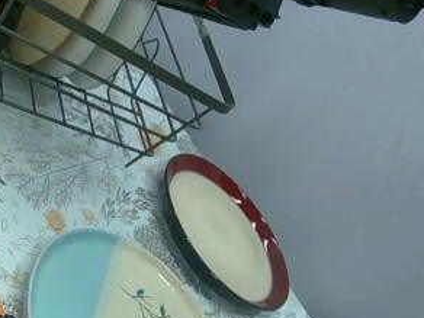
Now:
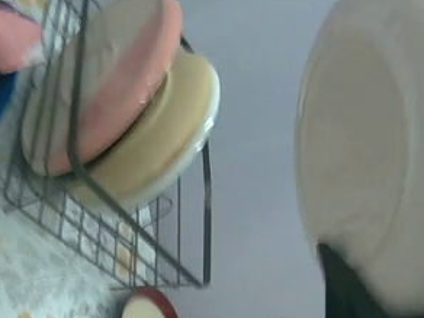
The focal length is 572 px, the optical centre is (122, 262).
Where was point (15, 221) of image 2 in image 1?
[1, 118]
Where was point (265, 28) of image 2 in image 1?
out of view
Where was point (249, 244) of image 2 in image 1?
[277, 70]
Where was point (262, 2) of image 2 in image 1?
out of view
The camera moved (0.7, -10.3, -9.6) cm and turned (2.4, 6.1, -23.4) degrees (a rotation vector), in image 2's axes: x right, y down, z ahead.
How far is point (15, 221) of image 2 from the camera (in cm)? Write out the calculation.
Same point in image 1: (1, 118)
Lens distortion: small
Without the rotation = (1, 118) rotated by (-2.4, -6.1, 23.4) degrees = (3, 91)
Shift in y = 91 - 221 = -130 px
Pixels from centre = 91 - 262 = -171 px
Depth = (focal length * move down - pixels from centre * move ahead) / shift = (572 * (-10.3) - (-171) * (-9.6)) / (-130) = (-5891.6 - 1641.6) / (-130) = -7533.2 / (-130) = 57.9 cm
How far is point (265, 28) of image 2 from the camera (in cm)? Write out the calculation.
Same point in image 1: out of view, so can't triangulate
Depth by eye ~ 83.4 cm
